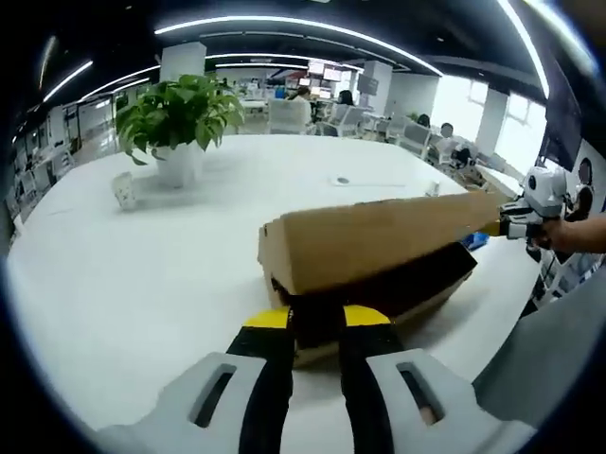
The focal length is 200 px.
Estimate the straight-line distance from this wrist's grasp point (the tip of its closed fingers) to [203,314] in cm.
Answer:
18.9

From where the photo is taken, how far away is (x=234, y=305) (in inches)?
9.58

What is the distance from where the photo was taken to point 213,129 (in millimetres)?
399

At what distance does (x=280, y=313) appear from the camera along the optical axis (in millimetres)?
98

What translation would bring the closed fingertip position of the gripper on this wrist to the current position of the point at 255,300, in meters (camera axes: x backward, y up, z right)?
(-0.131, -0.061, -0.075)

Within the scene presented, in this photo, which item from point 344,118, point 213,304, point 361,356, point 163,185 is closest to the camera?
point 361,356

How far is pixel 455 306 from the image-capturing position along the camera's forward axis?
0.864ft

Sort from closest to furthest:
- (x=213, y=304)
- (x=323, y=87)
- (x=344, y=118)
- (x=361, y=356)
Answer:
(x=361, y=356) < (x=213, y=304) < (x=344, y=118) < (x=323, y=87)

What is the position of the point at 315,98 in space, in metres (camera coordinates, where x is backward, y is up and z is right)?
(-3.021, 2.096, 0.078)

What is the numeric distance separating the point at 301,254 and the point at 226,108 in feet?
1.75

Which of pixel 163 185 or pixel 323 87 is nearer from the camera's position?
pixel 163 185

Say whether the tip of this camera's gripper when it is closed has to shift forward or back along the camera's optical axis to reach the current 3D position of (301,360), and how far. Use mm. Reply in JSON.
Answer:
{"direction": "forward", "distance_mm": 53}

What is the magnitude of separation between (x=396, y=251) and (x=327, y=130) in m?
2.80

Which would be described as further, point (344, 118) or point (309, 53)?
point (309, 53)

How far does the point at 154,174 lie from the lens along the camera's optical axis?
52.5 cm

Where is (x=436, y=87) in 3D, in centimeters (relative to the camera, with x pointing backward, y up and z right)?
(-401.3, 384.4, 361.4)

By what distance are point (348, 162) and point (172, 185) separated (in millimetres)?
627

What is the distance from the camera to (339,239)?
0.10 metres

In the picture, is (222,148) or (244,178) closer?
(244,178)

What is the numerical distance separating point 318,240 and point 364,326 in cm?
4.8

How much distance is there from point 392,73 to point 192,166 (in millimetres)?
7494

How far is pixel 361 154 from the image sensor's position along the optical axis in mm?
881

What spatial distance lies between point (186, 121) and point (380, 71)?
271.13 inches

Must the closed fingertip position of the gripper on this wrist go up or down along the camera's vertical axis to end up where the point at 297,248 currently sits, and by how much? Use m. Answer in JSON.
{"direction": "up", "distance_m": 0.037}

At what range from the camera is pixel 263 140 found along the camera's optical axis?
896mm

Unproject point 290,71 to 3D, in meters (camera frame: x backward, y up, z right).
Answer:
(-5.347, 4.974, -0.704)

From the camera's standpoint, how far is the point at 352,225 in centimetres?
10.4
